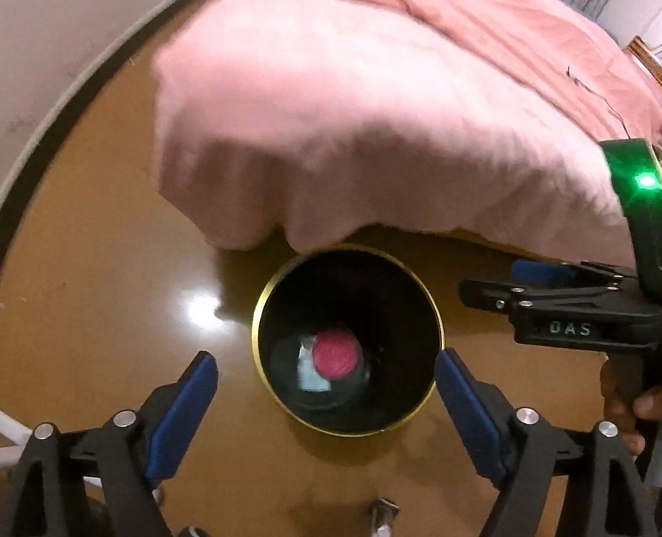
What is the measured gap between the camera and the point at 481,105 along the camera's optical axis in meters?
0.33

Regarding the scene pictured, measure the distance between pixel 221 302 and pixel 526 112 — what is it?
2.112 ft

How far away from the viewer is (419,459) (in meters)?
0.55

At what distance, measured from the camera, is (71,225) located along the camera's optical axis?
555mm

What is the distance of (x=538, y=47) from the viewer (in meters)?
0.72

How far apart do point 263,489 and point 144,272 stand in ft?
1.59

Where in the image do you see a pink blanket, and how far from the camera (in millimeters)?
(373, 116), 267 millimeters

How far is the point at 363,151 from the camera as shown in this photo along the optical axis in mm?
288

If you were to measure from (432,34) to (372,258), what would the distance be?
0.45 meters

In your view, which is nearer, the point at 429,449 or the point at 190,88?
the point at 190,88

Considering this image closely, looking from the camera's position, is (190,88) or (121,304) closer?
(190,88)

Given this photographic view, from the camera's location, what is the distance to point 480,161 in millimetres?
311

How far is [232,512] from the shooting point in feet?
1.42

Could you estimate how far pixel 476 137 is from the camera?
296 millimetres

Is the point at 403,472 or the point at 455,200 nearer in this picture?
the point at 455,200

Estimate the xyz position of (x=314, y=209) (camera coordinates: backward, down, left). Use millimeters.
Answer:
(-352, -66, 18)

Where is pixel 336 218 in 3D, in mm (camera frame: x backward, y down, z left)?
(-377, -60, -7)

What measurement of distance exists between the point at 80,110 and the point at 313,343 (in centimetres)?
98.2

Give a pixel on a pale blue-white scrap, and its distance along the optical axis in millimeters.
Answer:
(309,372), 518 millimeters
